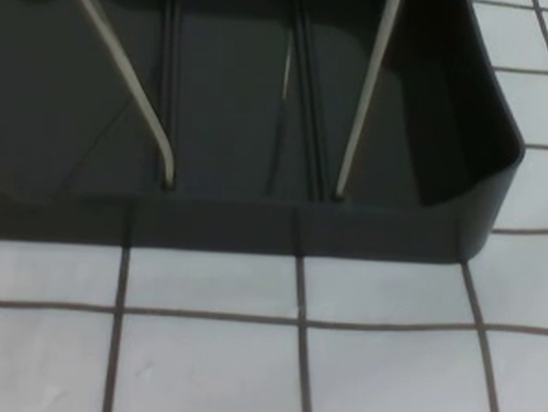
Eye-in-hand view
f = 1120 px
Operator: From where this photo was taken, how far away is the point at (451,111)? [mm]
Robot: 371 mm
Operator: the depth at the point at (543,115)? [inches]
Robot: 15.3 in
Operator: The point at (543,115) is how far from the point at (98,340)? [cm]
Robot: 18.0 cm
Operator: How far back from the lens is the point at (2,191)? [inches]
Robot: 11.8 in
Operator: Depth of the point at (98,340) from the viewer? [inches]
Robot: 11.7 in
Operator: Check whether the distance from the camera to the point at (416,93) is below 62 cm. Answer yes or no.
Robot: yes
